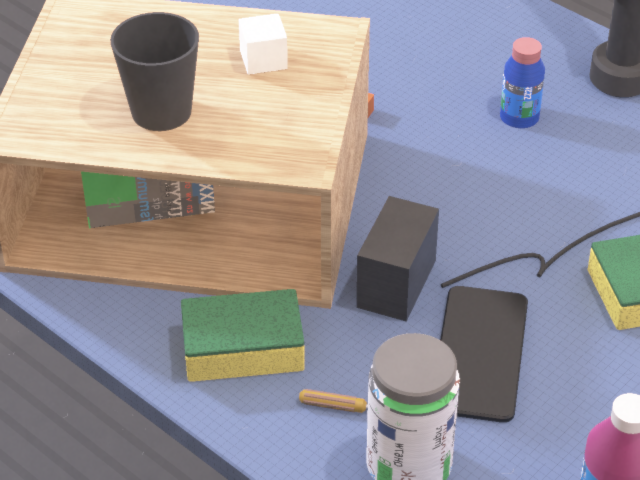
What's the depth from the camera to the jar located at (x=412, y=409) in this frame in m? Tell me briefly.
The depth is 1.30m.
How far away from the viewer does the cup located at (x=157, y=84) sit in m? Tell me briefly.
I'd say 1.44m.
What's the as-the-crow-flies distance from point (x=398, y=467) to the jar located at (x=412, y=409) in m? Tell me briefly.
Around 0.08m.
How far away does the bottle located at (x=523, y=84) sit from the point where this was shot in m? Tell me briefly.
It's 1.69m away.
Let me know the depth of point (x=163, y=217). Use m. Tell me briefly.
1.62m.
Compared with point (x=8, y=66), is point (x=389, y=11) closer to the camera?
Yes.
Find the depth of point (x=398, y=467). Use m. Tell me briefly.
Maybe 1.35m.
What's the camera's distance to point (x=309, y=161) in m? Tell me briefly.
About 1.46m.
